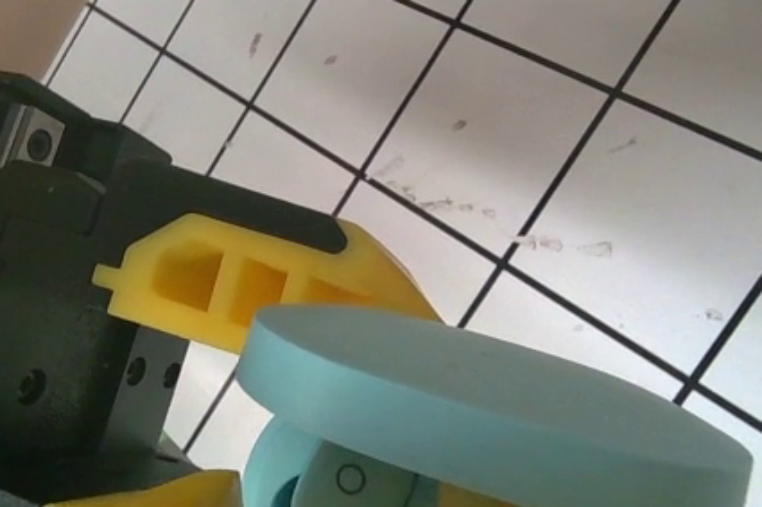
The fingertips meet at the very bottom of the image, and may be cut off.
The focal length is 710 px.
[request] Please tell me the depth of the earbud at (x=350, y=495) as seen from the camera. Use metres. Leave out the unit.
[reply] 0.095
[request] What's the hand-relative offset to the lid at (x=486, y=414) (metres)?
[reply] right by 0.013 / up by 0.029 / back by 0.016
